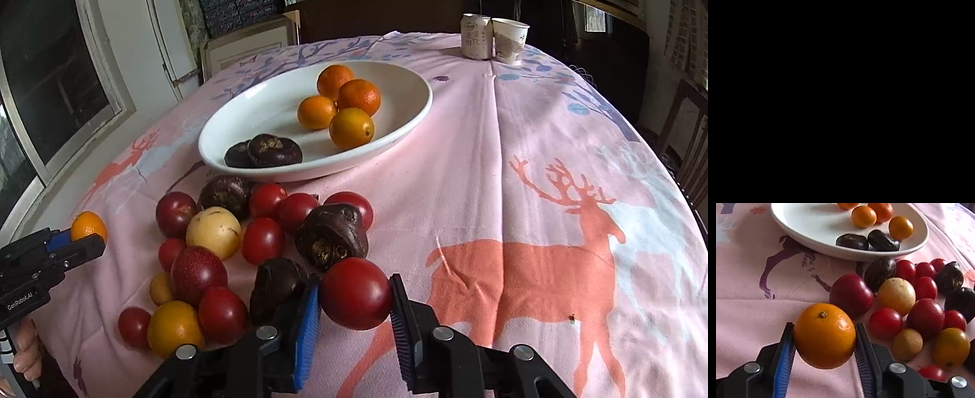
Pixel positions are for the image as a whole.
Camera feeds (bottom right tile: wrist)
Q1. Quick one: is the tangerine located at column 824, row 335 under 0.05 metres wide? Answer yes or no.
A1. yes

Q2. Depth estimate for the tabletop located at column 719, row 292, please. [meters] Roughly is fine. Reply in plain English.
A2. The camera is 0.21 metres from the tabletop located at column 719, row 292.

